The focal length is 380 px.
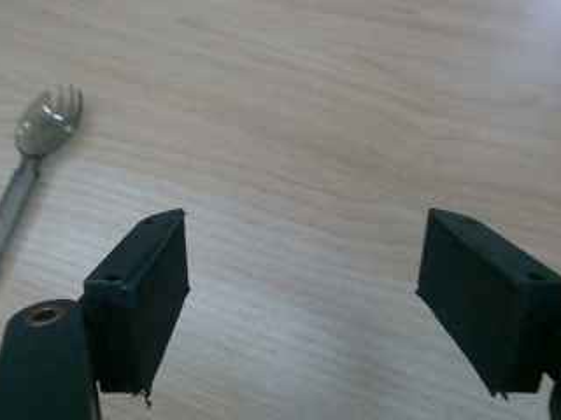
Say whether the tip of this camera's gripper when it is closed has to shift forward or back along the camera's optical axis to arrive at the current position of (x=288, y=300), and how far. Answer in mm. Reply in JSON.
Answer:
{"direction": "forward", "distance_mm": 34}

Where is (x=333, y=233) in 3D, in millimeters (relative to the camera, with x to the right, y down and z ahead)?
(22, 10, 161)

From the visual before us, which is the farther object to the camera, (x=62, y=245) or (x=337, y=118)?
(x=337, y=118)

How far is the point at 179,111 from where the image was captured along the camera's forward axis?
0.199m

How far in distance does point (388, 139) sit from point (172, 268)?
0.134m

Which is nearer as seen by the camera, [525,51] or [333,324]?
[333,324]

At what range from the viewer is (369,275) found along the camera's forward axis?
151 millimetres

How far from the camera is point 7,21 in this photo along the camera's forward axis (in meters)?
0.244

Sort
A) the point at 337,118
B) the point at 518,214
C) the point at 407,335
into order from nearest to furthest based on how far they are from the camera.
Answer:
the point at 407,335
the point at 518,214
the point at 337,118

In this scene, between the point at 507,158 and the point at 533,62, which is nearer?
the point at 507,158

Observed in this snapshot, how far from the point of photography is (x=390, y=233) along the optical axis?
0.161 meters

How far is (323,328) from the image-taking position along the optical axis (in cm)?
14.1

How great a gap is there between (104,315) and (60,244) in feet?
0.362

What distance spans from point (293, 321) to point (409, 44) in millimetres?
177

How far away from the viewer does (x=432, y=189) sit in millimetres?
171

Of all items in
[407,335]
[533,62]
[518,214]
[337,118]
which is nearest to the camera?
[407,335]

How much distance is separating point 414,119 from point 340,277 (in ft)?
0.311

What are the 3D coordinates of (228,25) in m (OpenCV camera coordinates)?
(-0.033, -0.116, 0.238)

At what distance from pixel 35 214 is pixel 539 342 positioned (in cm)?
18.5

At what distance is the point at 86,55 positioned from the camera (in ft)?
0.737

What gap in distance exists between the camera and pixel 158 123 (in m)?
0.195

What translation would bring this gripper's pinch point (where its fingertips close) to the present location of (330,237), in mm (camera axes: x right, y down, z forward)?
(14, 5, 48)

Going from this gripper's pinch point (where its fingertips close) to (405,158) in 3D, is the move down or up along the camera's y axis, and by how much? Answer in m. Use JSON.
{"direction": "up", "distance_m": 0.031}

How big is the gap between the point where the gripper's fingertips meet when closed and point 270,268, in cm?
4.5

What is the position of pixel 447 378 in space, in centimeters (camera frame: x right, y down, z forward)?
(5.8, 5.9, 13.2)

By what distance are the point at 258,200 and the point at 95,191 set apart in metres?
0.075

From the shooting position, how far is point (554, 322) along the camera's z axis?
0.065 m
